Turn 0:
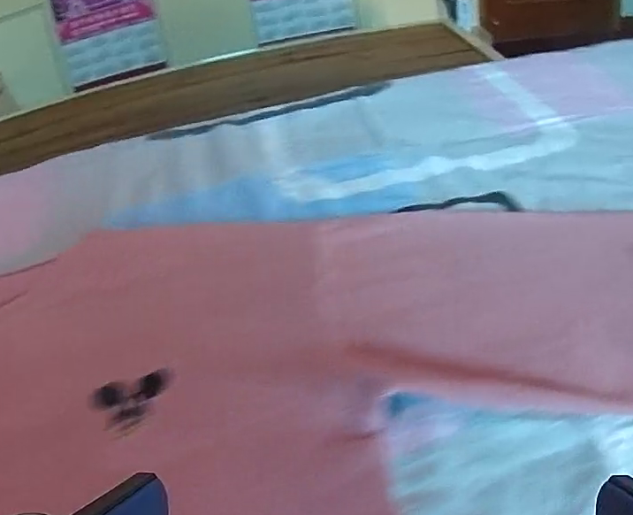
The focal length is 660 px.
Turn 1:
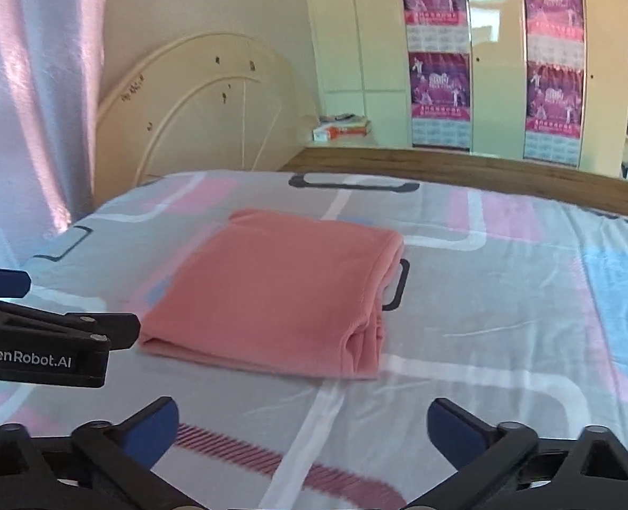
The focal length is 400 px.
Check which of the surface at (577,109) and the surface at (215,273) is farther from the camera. surface at (577,109)
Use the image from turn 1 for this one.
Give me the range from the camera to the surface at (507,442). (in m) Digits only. 0.075
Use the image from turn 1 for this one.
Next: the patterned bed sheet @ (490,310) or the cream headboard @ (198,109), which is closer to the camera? patterned bed sheet
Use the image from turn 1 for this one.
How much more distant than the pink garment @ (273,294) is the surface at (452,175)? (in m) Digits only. 1.379
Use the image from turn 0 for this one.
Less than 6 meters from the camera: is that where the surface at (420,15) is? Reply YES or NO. YES.
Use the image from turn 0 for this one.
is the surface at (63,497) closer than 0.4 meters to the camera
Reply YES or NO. YES.
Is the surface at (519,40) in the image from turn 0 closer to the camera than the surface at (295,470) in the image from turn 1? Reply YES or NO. NO.
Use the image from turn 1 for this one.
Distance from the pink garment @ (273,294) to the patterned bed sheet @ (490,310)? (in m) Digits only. 0.242
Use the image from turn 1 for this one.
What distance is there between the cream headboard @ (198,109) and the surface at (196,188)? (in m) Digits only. 0.725
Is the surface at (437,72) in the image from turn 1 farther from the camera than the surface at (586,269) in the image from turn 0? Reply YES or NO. YES.
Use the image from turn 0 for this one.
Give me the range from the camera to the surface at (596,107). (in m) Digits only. 0.546
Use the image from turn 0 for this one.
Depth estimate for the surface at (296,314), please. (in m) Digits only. 0.385
